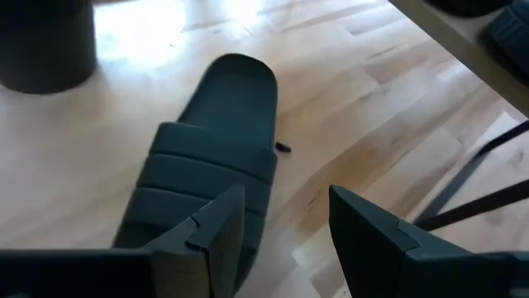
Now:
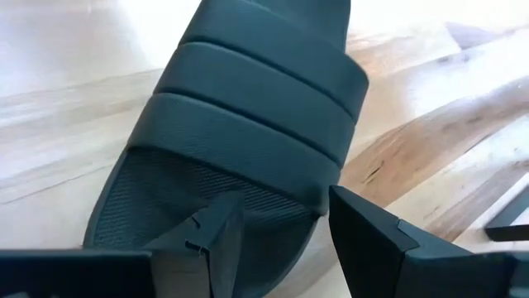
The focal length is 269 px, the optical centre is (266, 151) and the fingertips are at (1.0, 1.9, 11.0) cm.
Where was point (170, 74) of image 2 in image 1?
[144, 175]
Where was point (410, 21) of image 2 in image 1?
[332, 74]
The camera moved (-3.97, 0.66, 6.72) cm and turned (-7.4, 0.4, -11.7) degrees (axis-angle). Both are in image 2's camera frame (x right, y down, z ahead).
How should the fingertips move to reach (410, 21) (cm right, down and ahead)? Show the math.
Match in image 1: (332, 74)
Lens distortion: small
Corrected for the turn = (332, 74) rotated by (7.4, -0.4, 11.7) degrees = (351, 51)
Shift in x = 351 − 410 = -59 px
Pixels from centre = 351 − 266 = 85 px
Depth = (focal length × move right − pixels from centre × move ahead) / shift = (269 × (-3.97) − 85 × 6.72) / (-59) = (-1067.93 − 571.2) / (-59) = -1639.13 / (-59) = 27.8 cm
Right of the camera ≈ 15.1 cm
Down from the camera ≈ -13.6 cm
Offset = (right, down, depth) − fingertips = (15.1, -13.6, 27.8) − (1.0, 1.9, 11.0) = (14.1, -15.5, 16.8) cm
If I closed now, would that point be between the fingertips? no
